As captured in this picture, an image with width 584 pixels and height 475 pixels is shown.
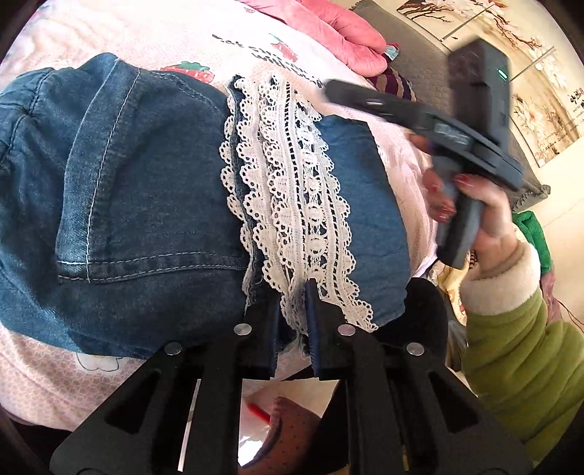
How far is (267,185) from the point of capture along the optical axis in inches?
4.82

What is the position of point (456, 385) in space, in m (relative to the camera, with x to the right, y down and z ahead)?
(0.050, 0.046, 0.042)

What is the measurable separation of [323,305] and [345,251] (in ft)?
0.199

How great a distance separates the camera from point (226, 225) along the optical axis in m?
0.103

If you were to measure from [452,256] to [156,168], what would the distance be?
24.8 cm

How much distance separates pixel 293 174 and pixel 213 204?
2.16 inches

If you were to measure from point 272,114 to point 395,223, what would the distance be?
0.160 meters

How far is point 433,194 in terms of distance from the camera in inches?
6.79

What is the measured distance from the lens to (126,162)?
0.065 metres

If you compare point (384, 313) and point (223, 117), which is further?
point (384, 313)

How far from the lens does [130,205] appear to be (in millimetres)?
68

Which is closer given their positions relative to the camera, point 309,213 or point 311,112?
point 309,213

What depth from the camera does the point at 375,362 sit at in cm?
6.0

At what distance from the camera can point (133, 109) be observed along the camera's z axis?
0.063 m

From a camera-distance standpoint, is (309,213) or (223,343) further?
(309,213)

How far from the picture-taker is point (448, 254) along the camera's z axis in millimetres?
185

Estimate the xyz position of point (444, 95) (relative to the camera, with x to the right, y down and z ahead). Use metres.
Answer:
(0.978, -0.881, 0.984)

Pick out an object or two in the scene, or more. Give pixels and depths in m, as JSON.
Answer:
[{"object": "grey rug", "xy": [438, 72], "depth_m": 0.970}]
